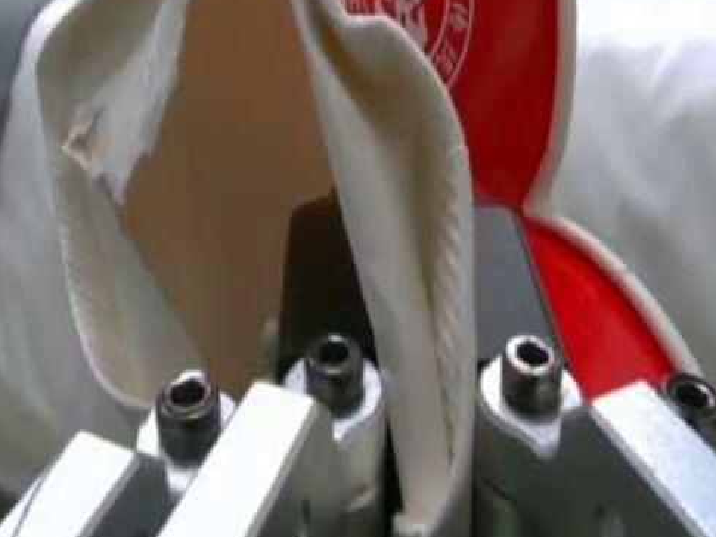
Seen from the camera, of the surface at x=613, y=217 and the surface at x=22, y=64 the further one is the surface at x=22, y=64.
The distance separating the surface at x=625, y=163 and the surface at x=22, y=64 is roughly 17.9in.
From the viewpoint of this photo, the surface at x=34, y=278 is 21.9in away.
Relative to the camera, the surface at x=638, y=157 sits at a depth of 15.0in.
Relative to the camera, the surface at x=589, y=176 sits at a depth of 15.5in.
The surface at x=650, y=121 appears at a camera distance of 14.8in.
